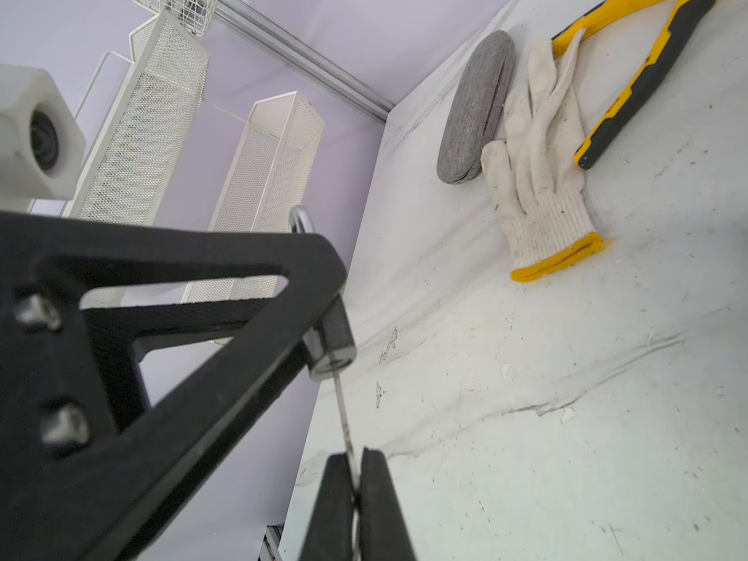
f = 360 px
| the grey oval case at x=481, y=92 width estimate | 5.4cm |
